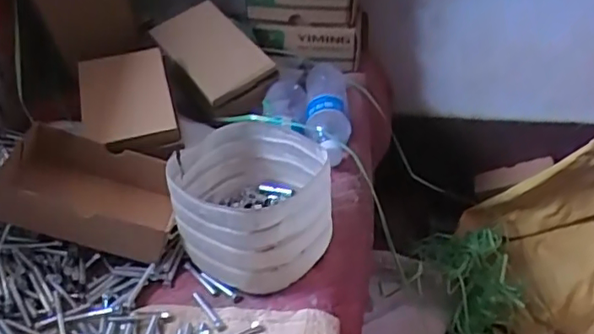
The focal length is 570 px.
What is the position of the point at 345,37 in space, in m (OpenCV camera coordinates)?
(0.083, -0.223, 0.982)

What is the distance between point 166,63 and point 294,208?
1.167 ft

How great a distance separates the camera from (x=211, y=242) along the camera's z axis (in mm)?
578

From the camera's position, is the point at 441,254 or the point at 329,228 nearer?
the point at 329,228

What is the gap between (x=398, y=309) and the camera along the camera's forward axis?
3.286 ft

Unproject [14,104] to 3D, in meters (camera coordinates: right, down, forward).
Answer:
(-0.455, -0.101, 0.920)

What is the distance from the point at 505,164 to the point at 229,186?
0.738 meters

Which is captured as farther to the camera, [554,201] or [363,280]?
[554,201]

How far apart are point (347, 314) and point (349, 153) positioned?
26.8 centimetres

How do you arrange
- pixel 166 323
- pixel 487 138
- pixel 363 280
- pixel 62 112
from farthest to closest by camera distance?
1. pixel 487 138
2. pixel 62 112
3. pixel 363 280
4. pixel 166 323

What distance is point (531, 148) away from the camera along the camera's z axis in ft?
3.945

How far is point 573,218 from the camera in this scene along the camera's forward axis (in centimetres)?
111.4

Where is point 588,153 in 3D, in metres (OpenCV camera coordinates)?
(0.496, -0.022, 0.972)

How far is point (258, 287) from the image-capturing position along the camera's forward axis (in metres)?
0.591

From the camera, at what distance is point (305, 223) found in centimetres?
57.8

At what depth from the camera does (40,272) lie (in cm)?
62.5

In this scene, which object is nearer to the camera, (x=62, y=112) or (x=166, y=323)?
(x=166, y=323)

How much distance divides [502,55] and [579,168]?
9.60 inches

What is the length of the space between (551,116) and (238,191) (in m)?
0.726

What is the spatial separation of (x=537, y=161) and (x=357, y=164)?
0.599 metres

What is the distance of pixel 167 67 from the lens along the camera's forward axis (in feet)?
2.632

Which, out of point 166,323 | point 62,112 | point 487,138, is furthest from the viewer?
point 487,138

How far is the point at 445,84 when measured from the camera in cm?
110.2
